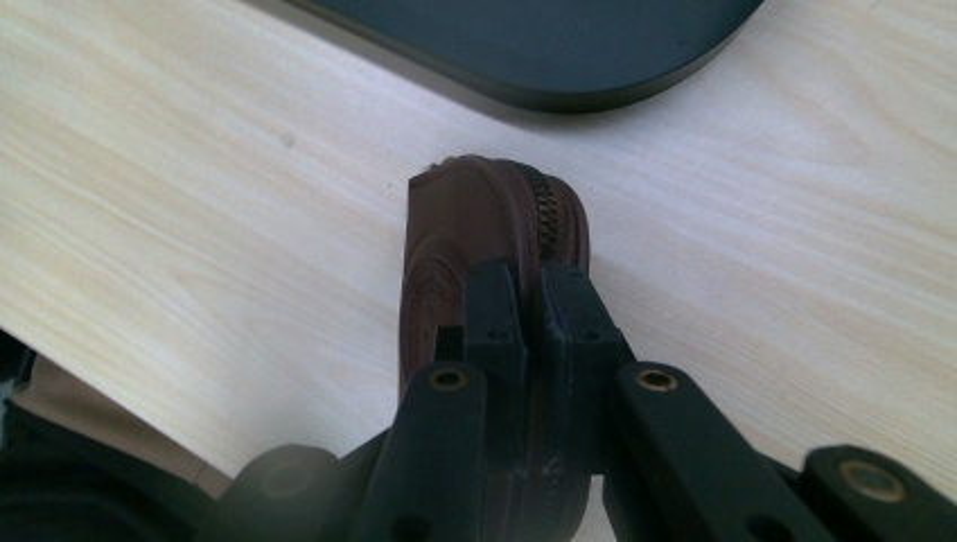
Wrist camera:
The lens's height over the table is 19.5 centimetres.
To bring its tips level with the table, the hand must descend 8.4 centimetres.
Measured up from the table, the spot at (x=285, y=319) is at 0.0 centimetres.
